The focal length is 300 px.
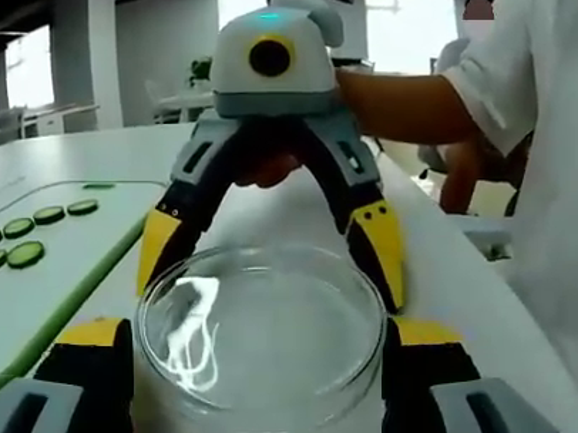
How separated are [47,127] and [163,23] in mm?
3015

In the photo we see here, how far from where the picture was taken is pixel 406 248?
195mm

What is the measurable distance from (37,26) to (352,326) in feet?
21.281

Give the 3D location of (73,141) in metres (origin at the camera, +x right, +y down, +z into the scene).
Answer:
(-0.543, -0.174, 0.600)

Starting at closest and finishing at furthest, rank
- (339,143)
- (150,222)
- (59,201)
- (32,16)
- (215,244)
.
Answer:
(150,222) < (339,143) < (215,244) < (59,201) < (32,16)

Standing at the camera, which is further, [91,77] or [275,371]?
[91,77]

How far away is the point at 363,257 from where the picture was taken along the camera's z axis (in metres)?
0.150

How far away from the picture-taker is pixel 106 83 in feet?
11.428

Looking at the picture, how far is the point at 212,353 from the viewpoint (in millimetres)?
118

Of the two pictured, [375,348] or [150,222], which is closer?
[375,348]

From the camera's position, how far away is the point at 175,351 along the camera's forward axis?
115 millimetres

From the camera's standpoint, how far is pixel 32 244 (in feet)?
0.542

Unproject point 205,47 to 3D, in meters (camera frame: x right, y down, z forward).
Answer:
(-1.312, -2.709, 4.175)

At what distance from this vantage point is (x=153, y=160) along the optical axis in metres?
0.405

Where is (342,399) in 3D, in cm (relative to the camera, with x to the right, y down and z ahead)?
(2.2, 7.1, 9.9)

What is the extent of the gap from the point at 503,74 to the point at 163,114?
8.169 feet

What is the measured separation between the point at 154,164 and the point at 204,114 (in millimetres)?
235

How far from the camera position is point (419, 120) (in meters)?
0.273

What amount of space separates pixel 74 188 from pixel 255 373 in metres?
0.313

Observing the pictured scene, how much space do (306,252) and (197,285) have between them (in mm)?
62

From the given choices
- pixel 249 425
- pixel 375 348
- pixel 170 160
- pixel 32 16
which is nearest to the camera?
pixel 249 425

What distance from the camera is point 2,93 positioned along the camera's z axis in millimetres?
3572

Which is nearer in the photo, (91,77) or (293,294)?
(293,294)
